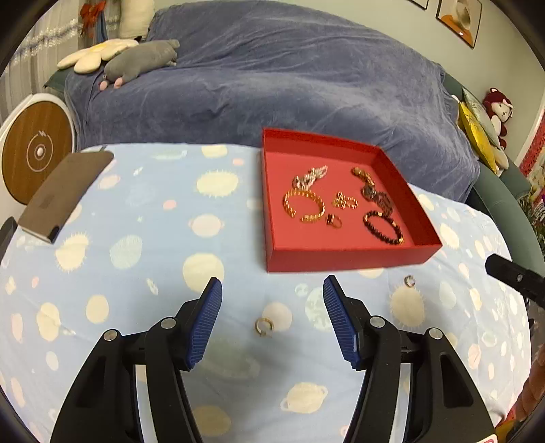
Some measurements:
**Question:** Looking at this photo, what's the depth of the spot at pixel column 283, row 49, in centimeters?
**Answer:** 77.9 centimeters.

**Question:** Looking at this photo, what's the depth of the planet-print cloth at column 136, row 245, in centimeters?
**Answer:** 21.2 centimeters.

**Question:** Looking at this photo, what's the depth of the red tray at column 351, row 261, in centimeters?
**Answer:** 21.8 centimeters.

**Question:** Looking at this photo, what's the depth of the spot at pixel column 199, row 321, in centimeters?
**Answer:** 7.7 centimeters.

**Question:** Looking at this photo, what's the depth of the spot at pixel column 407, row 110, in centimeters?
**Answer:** 82.4 centimeters.

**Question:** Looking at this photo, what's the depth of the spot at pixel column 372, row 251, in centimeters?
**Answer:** 20.7 centimeters.

